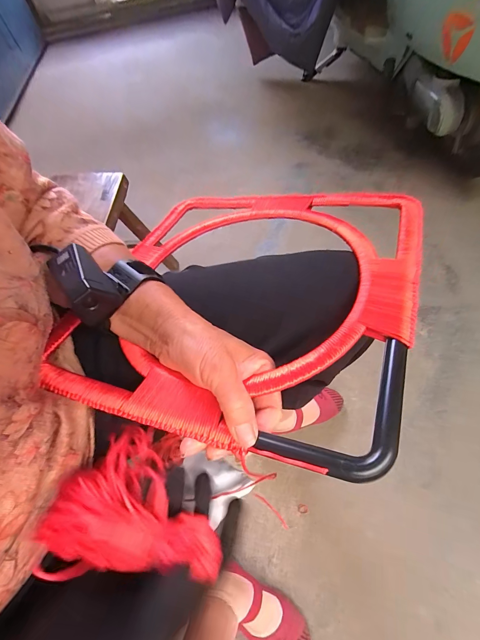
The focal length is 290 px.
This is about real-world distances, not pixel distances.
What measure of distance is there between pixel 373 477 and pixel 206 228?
1.117 ft

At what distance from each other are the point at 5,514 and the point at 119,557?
76 millimetres

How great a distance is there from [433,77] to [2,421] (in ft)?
3.985

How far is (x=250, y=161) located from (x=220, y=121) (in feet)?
0.851

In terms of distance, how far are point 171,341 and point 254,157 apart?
140.3cm

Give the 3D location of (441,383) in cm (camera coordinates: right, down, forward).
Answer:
(50.8, 16.2, 68.0)

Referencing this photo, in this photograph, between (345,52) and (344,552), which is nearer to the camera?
(344,552)

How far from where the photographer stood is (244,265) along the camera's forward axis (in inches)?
12.83

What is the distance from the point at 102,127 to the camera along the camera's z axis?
169.8cm

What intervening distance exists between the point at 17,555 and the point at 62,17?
9.515 feet

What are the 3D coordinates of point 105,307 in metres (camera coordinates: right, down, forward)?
(-0.099, -0.007, 0.230)

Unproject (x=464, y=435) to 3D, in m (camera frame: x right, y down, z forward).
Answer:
(0.530, 0.274, 0.622)

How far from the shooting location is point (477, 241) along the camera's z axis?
103.9cm

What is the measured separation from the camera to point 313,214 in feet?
1.193

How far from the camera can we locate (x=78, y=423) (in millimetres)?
254

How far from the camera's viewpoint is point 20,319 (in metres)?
0.207

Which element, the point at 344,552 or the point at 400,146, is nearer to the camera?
the point at 344,552

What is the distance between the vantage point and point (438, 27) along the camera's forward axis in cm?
72.6

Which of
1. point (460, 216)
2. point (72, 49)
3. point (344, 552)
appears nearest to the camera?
point (344, 552)

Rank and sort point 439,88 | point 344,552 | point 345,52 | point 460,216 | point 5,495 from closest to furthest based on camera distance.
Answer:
point 5,495 < point 344,552 < point 439,88 < point 460,216 < point 345,52

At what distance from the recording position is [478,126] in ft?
2.661

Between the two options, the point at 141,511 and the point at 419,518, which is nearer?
the point at 141,511

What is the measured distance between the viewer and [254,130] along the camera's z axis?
1.435 m
